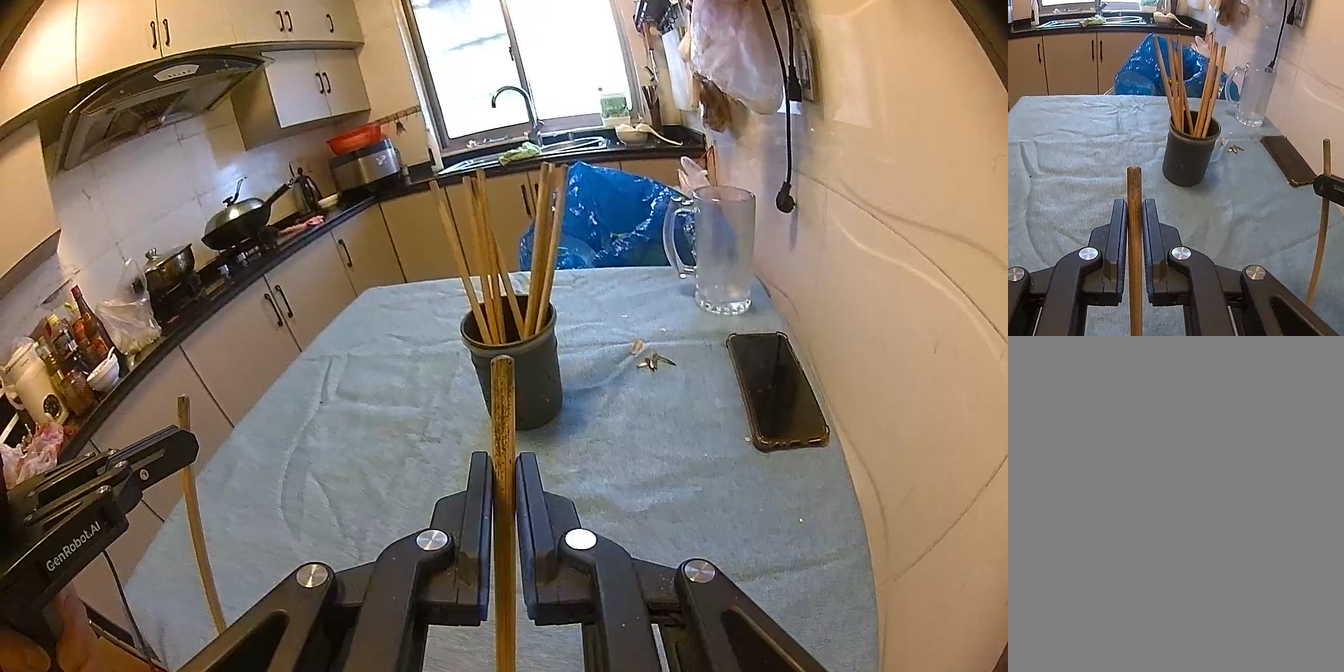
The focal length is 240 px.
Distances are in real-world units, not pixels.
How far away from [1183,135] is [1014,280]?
299 mm

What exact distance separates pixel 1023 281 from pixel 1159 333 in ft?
0.705

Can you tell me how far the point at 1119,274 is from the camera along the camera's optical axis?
7.5 centimetres

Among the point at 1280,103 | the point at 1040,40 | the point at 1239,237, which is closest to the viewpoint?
the point at 1239,237

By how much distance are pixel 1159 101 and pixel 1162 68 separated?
0.923 feet

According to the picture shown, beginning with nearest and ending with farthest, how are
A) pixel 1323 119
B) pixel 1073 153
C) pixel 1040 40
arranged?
pixel 1073 153 → pixel 1323 119 → pixel 1040 40

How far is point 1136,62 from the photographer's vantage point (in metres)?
0.796

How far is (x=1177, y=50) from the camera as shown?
0.349 metres

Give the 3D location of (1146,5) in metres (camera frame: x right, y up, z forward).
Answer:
(-0.195, 1.351, 1.660)

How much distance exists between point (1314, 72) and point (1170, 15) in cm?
113.9

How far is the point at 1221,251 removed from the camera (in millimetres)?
312

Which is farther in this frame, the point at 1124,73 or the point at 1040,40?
the point at 1040,40

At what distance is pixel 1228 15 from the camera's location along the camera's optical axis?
98.5 centimetres

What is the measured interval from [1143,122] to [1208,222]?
288mm

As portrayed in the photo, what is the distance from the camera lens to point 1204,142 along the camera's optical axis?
0.342m

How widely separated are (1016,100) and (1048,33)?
0.578 m

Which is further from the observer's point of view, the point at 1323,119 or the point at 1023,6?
the point at 1023,6

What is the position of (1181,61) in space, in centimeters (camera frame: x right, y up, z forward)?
(1.3, 16.6, 34.8)

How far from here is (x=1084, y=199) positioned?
1.109 feet

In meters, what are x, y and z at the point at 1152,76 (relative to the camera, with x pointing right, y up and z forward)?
(-0.082, 0.345, 0.857)

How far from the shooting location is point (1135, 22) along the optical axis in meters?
1.352

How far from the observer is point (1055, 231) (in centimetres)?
28.5
